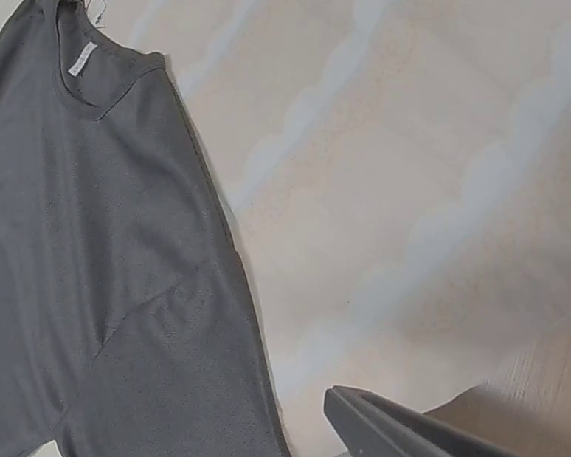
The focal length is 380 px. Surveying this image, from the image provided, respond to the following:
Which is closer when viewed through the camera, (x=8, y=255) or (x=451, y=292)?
(x=451, y=292)

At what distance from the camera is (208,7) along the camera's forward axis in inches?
8.29

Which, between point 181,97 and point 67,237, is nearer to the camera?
point 181,97

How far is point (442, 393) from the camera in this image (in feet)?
0.466

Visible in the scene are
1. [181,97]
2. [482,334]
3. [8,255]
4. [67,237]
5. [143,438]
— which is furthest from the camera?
[8,255]

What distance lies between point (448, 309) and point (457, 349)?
1.5 centimetres

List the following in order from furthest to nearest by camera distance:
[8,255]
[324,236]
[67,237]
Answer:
[8,255] → [67,237] → [324,236]

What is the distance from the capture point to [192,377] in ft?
0.570

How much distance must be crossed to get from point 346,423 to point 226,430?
9.3 centimetres

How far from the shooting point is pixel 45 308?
240 mm

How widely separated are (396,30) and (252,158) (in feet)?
0.280

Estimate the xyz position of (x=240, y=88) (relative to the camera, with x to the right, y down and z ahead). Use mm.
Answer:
(-21, -72, 192)

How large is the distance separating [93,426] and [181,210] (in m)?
0.146

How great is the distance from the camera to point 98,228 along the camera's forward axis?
223mm

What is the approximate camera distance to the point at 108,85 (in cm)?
23.9

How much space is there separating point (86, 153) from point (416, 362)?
0.235 metres

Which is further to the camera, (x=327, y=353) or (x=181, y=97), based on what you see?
(x=181, y=97)

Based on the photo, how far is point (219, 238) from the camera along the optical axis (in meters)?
0.179

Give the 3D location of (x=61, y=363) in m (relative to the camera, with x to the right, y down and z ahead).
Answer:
(-0.145, 0.096, 0.221)

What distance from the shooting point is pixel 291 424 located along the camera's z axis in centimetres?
16.0

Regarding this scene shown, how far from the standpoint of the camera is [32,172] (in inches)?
10.95

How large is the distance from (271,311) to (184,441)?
0.268 feet

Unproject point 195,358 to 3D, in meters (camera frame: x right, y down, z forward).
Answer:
(-0.040, 0.062, 0.174)
